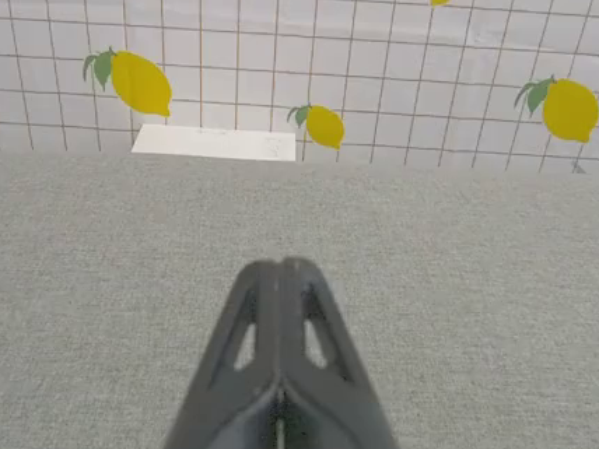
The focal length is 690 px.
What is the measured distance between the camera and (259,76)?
946 mm

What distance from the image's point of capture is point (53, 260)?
1.149 feet

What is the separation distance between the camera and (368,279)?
0.350m

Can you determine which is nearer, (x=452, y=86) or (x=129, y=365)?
(x=129, y=365)

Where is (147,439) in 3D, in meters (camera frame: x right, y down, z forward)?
(-0.058, 0.081, 0.256)

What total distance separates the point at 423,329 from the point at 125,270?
5.89 inches

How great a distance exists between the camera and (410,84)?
95.6 cm

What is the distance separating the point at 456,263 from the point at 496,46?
64.3 centimetres

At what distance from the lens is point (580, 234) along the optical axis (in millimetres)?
403

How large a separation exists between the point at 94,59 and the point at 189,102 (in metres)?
0.142

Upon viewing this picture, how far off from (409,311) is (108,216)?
18.0cm

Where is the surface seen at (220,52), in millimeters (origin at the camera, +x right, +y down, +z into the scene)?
(-108, -233, 926)

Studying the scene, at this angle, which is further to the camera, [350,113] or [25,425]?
[350,113]

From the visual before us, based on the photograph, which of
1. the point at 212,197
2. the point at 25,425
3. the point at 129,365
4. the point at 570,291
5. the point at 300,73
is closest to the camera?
the point at 25,425

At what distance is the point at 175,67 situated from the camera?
0.936 metres

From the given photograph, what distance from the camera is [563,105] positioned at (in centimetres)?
97.5

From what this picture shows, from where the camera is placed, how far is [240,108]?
97.2cm

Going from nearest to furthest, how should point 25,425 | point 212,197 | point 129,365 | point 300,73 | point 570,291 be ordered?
point 25,425 < point 129,365 < point 570,291 < point 212,197 < point 300,73

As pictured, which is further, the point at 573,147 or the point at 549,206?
the point at 573,147

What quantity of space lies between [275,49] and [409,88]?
0.192m

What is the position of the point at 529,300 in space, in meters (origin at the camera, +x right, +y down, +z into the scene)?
(0.111, 0.036, 0.342)

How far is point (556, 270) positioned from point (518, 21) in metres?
0.633

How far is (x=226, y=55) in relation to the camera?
36.56 inches
